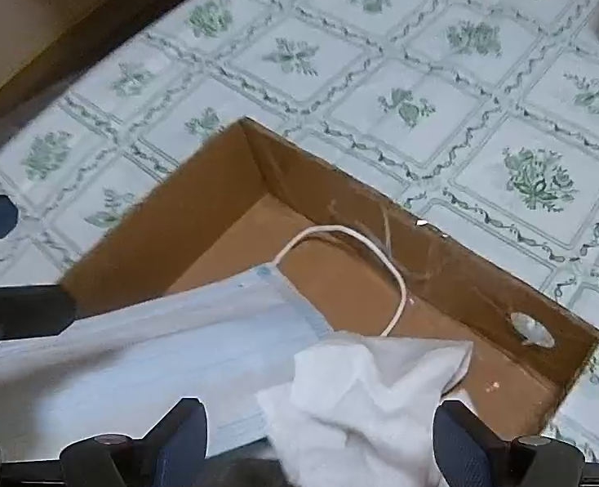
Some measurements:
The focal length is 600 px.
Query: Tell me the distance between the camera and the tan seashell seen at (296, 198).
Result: This image doesn't seem to have a tan seashell in it.
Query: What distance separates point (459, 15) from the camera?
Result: From the viewpoint of this photo, point (459, 15) is 439 mm away.
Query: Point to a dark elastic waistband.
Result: I'd need a view that shows the dark elastic waistband, and this one doesn't.
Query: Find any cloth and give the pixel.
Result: (371, 404)
